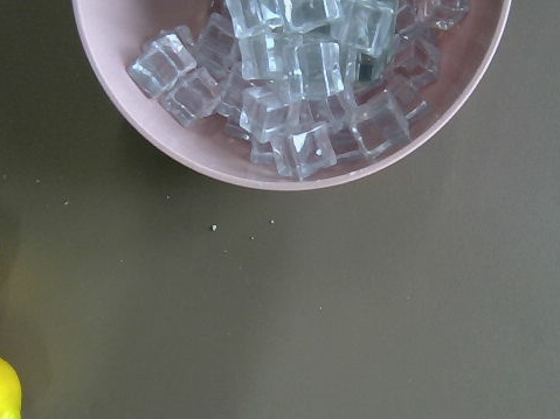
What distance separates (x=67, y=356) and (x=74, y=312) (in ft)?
0.098

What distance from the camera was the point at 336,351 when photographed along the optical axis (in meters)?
0.338

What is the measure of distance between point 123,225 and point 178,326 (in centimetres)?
7.4

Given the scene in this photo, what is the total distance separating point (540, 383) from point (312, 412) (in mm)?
141

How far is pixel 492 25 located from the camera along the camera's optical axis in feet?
0.774

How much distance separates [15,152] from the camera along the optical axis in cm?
36.7

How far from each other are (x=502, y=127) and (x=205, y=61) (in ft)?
0.590

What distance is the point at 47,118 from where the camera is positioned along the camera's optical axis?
0.364m

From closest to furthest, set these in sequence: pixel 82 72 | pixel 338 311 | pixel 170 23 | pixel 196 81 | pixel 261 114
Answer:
pixel 261 114, pixel 196 81, pixel 170 23, pixel 338 311, pixel 82 72

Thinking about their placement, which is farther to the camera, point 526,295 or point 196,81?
point 526,295

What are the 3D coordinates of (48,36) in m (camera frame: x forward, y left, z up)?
(0.364, 0.151, 0.113)

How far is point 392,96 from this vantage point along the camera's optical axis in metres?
0.258

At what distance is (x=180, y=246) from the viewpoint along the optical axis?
13.86 inches

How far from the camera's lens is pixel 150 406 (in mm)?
356

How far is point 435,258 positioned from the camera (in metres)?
0.328

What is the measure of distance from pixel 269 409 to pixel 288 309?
6.5 centimetres

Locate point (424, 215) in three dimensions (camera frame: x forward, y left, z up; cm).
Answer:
(32.9, -9.0, -0.4)

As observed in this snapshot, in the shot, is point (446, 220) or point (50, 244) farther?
point (50, 244)

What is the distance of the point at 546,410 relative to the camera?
31.9cm

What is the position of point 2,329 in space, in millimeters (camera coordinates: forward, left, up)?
(370, 183, -80)

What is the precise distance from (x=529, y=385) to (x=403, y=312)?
8.8 cm

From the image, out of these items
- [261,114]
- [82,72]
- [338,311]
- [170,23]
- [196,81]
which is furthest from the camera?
[82,72]

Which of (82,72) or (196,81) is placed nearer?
(196,81)
